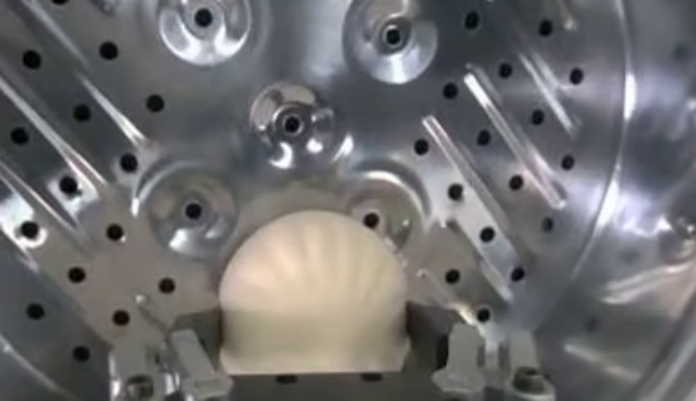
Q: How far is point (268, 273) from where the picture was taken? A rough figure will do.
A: It's about 0.23 m away.
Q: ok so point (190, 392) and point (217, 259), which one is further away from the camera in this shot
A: Point (217, 259), it's more distant.
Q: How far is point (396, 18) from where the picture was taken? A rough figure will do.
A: I'd estimate 0.23 m.
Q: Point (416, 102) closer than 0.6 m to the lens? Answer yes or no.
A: Yes.
